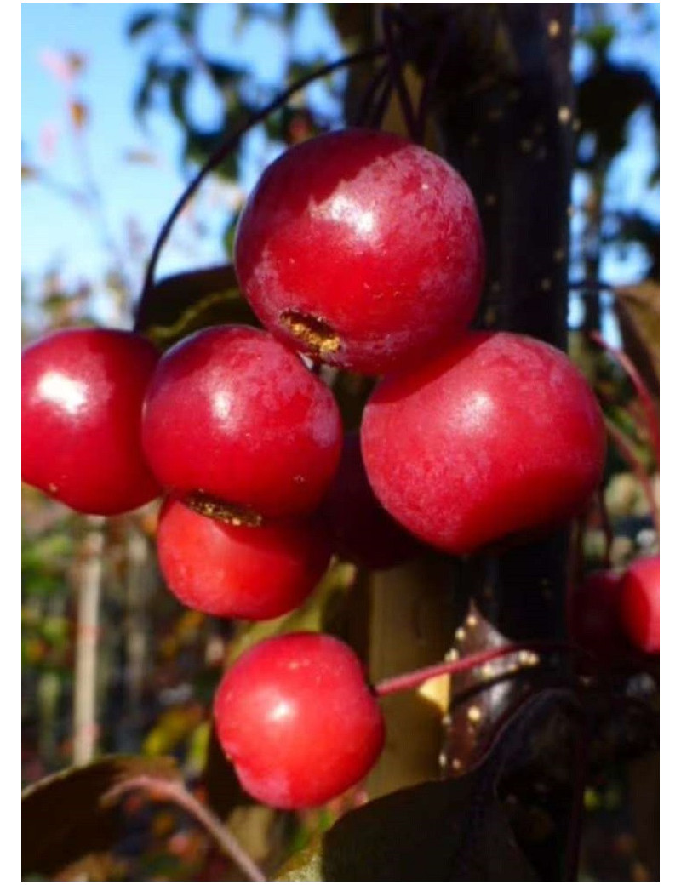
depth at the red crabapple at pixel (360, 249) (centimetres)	16
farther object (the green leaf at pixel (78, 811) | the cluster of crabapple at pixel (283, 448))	green leaf
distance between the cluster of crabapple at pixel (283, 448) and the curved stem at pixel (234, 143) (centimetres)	5
